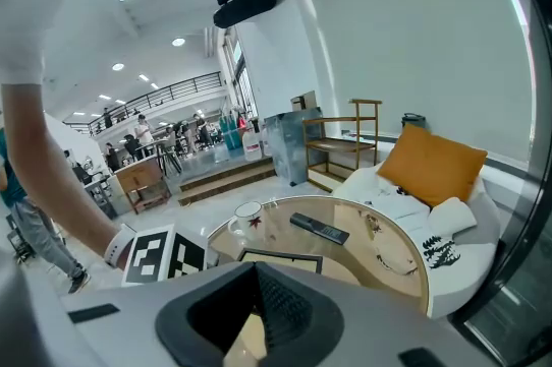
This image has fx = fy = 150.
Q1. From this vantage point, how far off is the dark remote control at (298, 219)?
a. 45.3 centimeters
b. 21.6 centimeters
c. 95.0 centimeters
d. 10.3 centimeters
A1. a

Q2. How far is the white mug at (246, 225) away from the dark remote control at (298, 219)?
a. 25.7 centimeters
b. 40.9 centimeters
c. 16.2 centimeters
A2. c

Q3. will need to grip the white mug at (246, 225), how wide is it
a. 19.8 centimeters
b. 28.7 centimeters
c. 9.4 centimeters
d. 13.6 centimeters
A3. c

